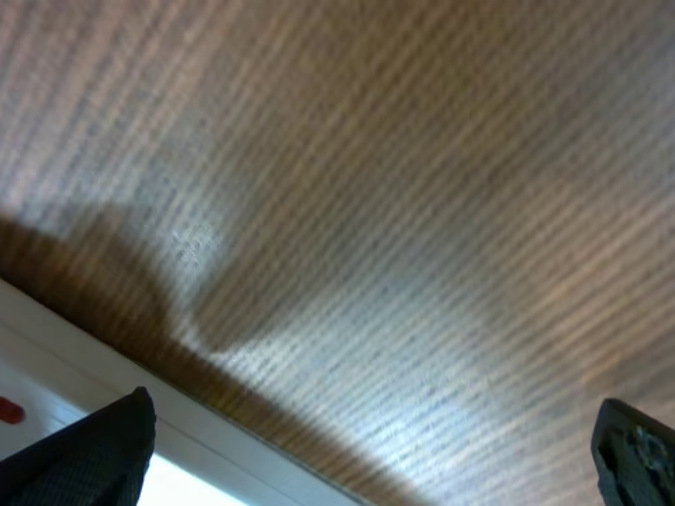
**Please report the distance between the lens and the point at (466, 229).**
The distance from the camera to the point at (466, 229) is 3.3 in.

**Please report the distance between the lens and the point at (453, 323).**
The distance from the camera to the point at (453, 323) is 3.7 in.

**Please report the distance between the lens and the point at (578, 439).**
The distance from the camera to the point at (578, 439) is 4.1 in.

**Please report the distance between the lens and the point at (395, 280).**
The distance from the camera to the point at (395, 280) is 3.6 in.

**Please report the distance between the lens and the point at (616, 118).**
The distance from the camera to the point at (616, 118) is 2.8 in.

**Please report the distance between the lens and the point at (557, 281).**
The distance from the camera to the point at (557, 281) is 3.4 in.

